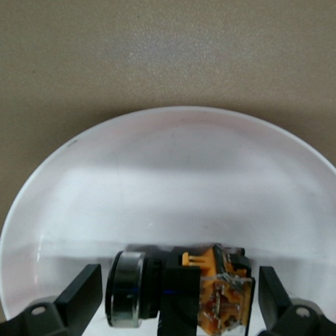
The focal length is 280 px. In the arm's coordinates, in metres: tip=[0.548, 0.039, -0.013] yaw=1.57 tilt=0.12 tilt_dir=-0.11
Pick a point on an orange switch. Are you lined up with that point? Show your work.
Orange switch: pixel (217, 302)
Where the gripper would land: (182, 273)
Offset right in the picture ≈ 0.018 m
Offset up in the picture ≈ 0.009 m (measured parallel to the ground, though from here the point appears below the landing spot)
Picture right, in the arm's axes = (cos(yaw), sin(yaw)) = (cos(1.57), sin(1.57)) = (0.001, 1.000)
Picture up, in the arm's axes = (-sin(yaw), cos(yaw)) = (-1.000, 0.001)
Move = offset right × picture right + offset up × picture up = 0.018 × (0.001, 1.000) + 0.009 × (-1.000, 0.001) = (-0.009, 0.018) m
Goal = tip + move = (0.548, 0.039) + (-0.009, 0.018) = (0.539, 0.057) m
Length of the move = √((-0.009)² + 0.018²) = 0.02012 m
Lined up (within 0.02 m)? 0.02012 ≥ 0.02, so no
